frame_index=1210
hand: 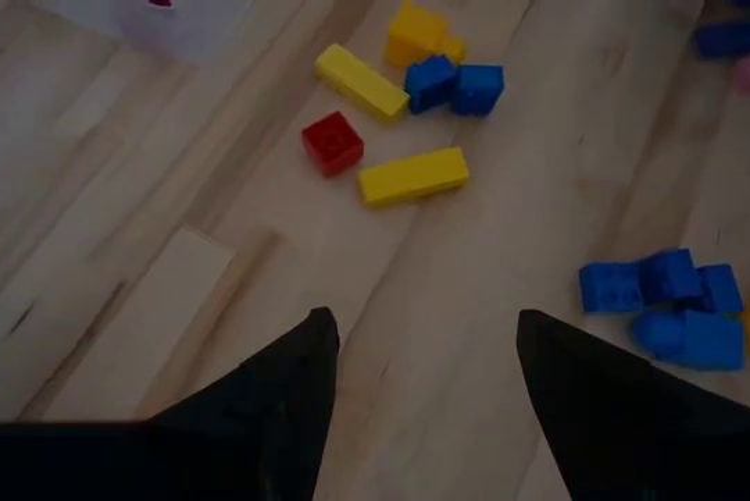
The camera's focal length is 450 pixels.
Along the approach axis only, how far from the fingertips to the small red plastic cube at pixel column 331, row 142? 8.5 inches.
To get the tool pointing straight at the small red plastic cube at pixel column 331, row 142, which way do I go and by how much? 2.1 inches left, then 0.9 inches up.
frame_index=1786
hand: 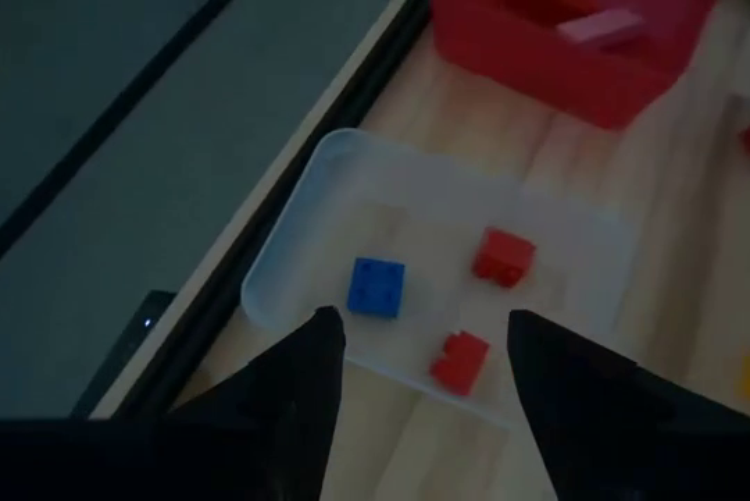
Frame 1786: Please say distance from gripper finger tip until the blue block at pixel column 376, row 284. 6.6 inches.
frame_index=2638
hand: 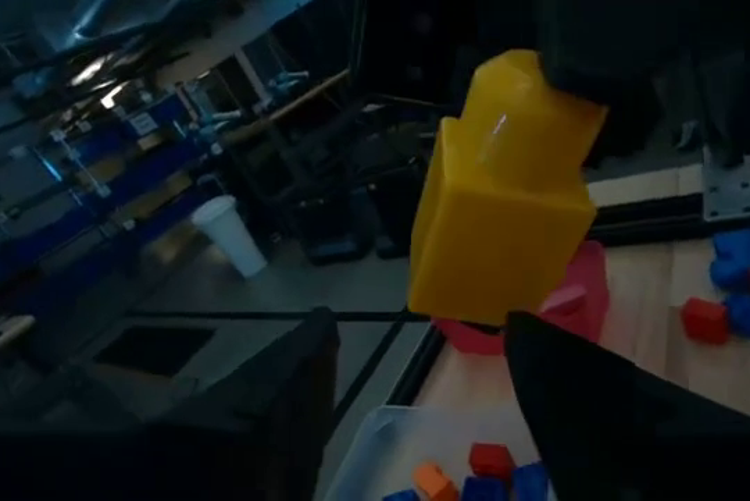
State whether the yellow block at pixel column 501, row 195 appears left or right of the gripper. Right.
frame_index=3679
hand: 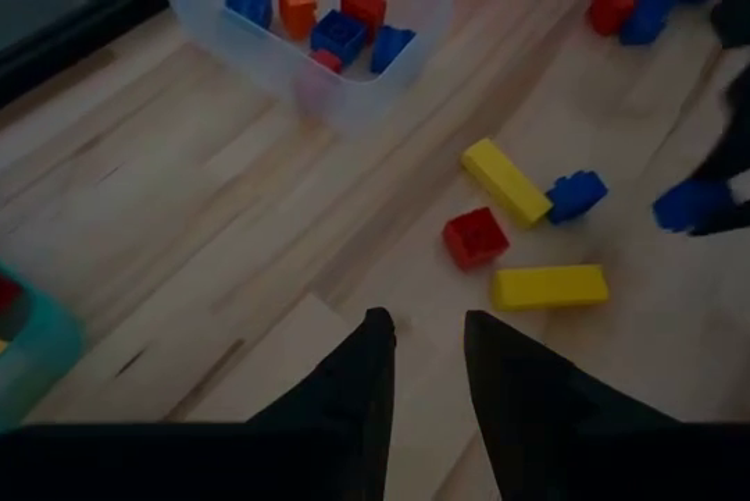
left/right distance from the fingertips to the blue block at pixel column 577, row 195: 4.6 inches right.
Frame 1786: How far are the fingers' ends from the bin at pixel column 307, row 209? 6.9 inches.
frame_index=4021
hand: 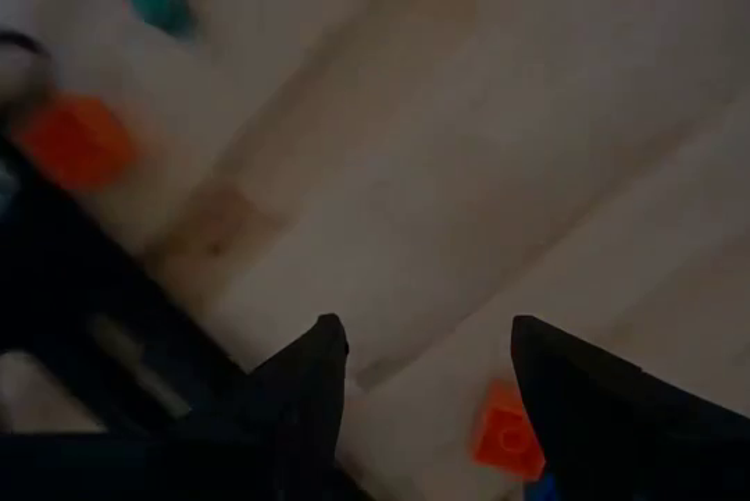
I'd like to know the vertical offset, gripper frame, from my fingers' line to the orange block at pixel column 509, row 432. 3.7 inches down.
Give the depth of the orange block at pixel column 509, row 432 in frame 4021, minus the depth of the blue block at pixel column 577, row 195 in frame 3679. -3.9 inches.
